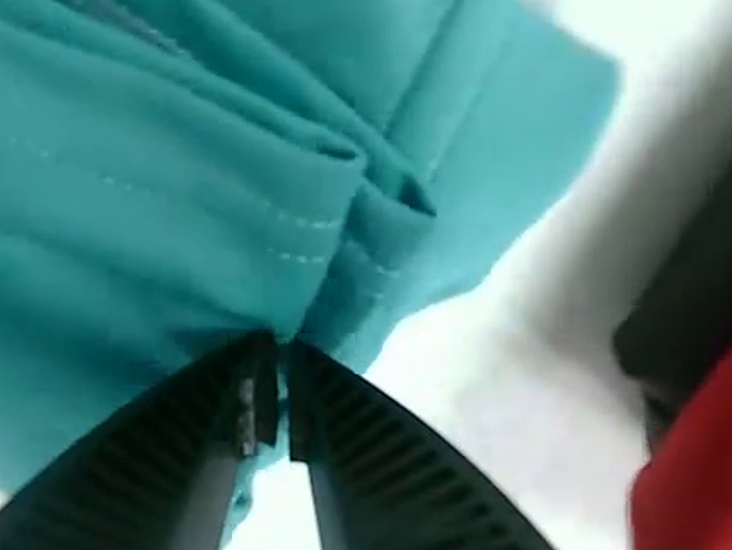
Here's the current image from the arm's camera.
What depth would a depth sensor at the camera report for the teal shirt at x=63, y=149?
It's about 121mm away.
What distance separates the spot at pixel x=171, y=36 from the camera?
Estimated at 115mm.
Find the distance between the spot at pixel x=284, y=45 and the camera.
That's 116mm.
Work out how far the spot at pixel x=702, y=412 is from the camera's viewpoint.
The depth is 114mm.
